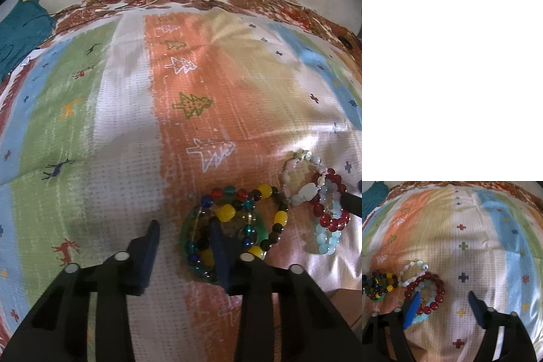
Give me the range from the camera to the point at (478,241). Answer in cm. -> about 15.5 cm
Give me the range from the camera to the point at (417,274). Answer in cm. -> about 13.7 cm
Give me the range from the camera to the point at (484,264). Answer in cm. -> about 14.2 cm
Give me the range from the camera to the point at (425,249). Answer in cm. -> about 15.5 cm
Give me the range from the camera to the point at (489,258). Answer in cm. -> about 14.3 cm
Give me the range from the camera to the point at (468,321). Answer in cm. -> about 11.9 cm
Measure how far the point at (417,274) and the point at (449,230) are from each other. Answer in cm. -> about 11.2 cm
